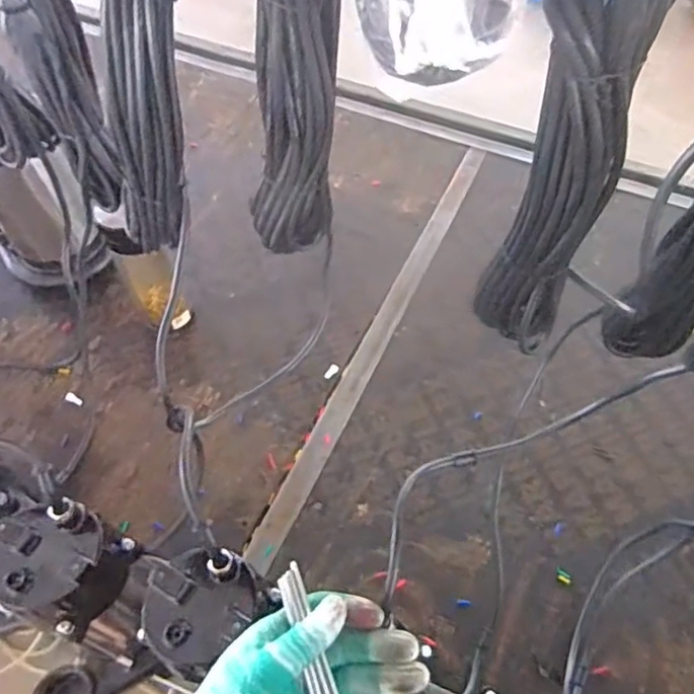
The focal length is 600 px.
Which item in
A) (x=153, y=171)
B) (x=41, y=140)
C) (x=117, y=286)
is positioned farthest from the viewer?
(x=117, y=286)

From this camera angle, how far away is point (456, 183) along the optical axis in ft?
3.585

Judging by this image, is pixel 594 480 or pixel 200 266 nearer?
pixel 594 480

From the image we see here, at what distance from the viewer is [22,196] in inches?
33.19

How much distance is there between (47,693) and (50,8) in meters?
0.612

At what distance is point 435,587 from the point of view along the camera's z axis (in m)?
0.688

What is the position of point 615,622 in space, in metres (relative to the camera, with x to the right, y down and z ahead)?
(0.308, 0.315, 0.655)

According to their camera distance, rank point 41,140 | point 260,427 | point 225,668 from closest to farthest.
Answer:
point 225,668 < point 41,140 < point 260,427

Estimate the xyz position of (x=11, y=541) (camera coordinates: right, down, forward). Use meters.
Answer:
(-0.256, 0.151, 0.496)

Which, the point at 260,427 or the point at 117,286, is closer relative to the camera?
the point at 260,427

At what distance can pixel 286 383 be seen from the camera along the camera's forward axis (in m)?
0.851

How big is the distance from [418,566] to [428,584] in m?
0.024

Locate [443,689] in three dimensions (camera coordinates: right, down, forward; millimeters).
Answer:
(101, 355, 612)

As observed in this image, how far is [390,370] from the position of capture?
86.0cm

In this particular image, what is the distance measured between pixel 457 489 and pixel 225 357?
371mm

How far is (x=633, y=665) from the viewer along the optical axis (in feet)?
2.063

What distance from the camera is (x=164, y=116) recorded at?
1.623ft

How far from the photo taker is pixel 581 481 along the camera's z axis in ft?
2.462

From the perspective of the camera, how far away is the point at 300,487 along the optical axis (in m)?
0.765

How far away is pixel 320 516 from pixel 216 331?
32.0cm

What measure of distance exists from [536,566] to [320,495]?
27.6 cm

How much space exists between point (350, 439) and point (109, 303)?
42.1 centimetres

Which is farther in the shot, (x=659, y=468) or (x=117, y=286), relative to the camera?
(x=117, y=286)
